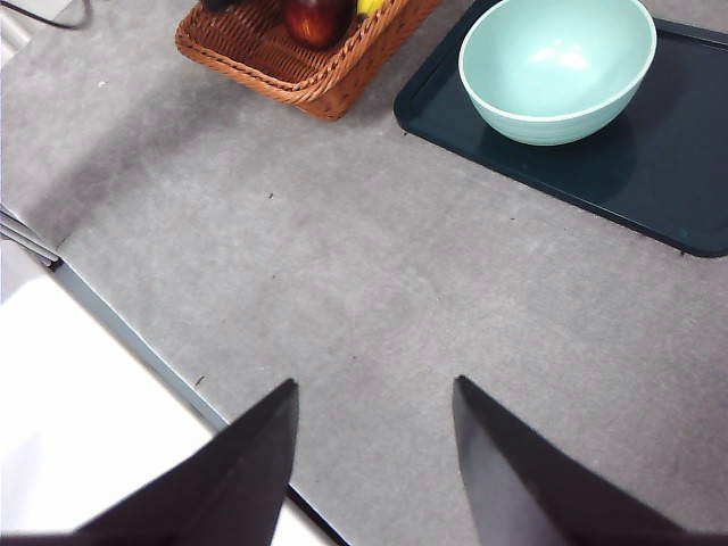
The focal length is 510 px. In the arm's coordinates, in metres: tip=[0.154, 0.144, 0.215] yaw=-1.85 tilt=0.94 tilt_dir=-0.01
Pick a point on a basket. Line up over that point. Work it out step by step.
Basket: at (296, 63)
Spot straight below the gripper: (490, 493)
Offset right in the image: about -0.135 m
Offset up in the image: about 0.371 m
Image right, in the arm's axes = (cos(yaw), sin(yaw)) = (cos(-1.85), sin(-1.85)) = (-0.276, -0.961)
Image up, in the arm's axes = (-sin(yaw), cos(yaw)) = (0.961, -0.276)
Move = offset right * image right + offset up * image up = -0.135 * (-0.276, -0.961) + 0.371 * (0.961, -0.276) = (0.394, 0.027) m
Goal = tip + move = (0.154, 0.144) + (0.394, 0.027) = (0.548, 0.171) m
Length of the move = sqrt(0.394^2 + 0.027^2) = 0.395 m
Lined up already (within 0.02 m)? 0.395 >= 0.02, so no
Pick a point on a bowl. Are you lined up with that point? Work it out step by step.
Bowl: at (557, 63)
Spot straight below the gripper: (490, 493)
Offset right in the image: about 0.085 m
Offset up in the image: about 0.293 m
Image right, in the arm's axes = (cos(yaw), sin(yaw)) = (cos(-1.85), sin(-1.85)) = (-0.276, -0.961)
Image up, in the arm's axes = (-sin(yaw), cos(yaw)) = (0.961, -0.276)
Move = offset right * image right + offset up * image up = 0.085 * (-0.276, -0.961) + 0.293 * (0.961, -0.276) = (0.258, -0.163) m
Goal = tip + move = (0.154, 0.144) + (0.258, -0.163) = (0.412, -0.019) m
Length of the move = sqrt(0.258^2 + (-0.163)^2) = 0.305 m
Lined up (within 0.02 m)? 0.305 >= 0.02, so no
